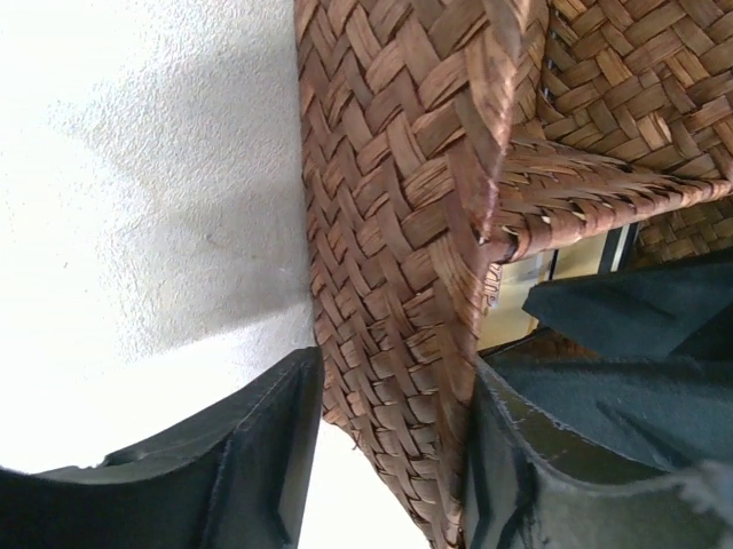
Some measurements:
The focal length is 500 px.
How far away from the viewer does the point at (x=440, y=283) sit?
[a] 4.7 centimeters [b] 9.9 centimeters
[b] 9.9 centimeters
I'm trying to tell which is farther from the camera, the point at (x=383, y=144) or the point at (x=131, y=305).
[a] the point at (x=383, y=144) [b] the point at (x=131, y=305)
[b] the point at (x=131, y=305)
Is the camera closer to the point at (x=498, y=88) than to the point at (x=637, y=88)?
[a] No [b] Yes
[b] Yes
